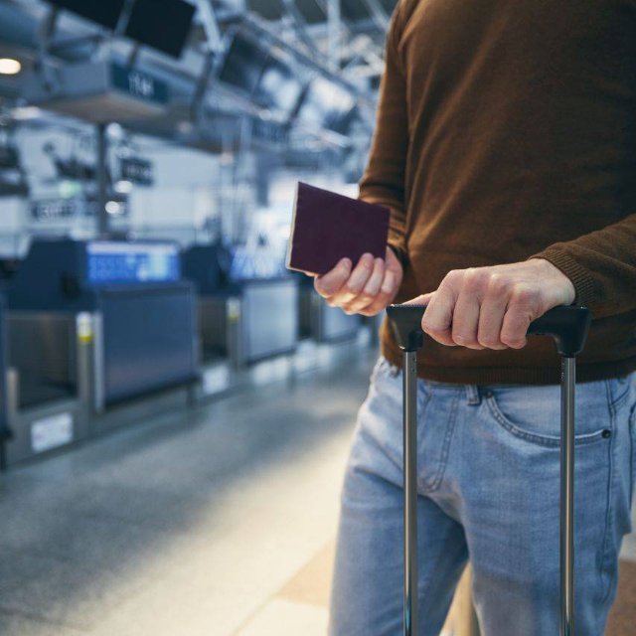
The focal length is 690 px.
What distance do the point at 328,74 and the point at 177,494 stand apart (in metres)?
5.51

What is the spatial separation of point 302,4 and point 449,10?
9.69 m

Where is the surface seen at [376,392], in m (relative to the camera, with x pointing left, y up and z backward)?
(-0.08, -0.11, -1.01)

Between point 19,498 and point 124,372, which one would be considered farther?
point 124,372

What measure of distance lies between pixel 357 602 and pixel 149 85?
15.1 feet

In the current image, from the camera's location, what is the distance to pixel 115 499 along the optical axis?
9.84 ft

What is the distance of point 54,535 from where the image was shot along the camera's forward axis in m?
2.62

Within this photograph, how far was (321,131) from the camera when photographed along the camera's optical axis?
27.0ft

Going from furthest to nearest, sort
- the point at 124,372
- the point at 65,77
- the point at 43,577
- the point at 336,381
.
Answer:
the point at 336,381 > the point at 65,77 > the point at 124,372 > the point at 43,577

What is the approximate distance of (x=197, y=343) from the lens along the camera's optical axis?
190 inches

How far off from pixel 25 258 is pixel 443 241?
3720mm

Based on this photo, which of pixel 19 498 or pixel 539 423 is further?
pixel 19 498

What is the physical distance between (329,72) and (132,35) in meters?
2.85

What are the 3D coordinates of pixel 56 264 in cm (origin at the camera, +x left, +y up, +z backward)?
(151, 31, -398)

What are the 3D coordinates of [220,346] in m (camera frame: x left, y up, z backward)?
(0.79, -0.23, -5.59)

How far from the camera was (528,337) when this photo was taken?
0.85 metres

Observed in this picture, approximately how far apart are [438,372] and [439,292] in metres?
0.27

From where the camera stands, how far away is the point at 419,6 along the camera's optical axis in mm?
1009

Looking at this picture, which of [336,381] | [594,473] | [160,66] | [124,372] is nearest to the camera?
[594,473]

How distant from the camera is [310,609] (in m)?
2.06

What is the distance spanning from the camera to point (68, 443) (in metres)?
3.76

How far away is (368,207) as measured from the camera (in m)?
0.91

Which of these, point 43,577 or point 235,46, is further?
point 235,46
